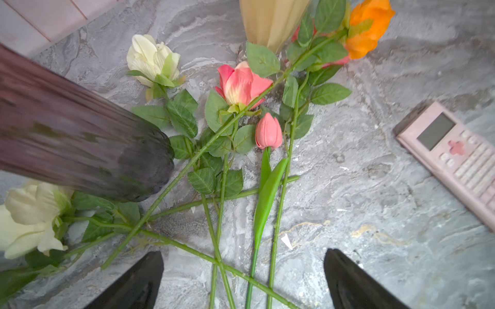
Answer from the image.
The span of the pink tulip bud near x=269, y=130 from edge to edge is 33 mm.
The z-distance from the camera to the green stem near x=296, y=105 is 246 mm.
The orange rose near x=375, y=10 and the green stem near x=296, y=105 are 145 mm apart.
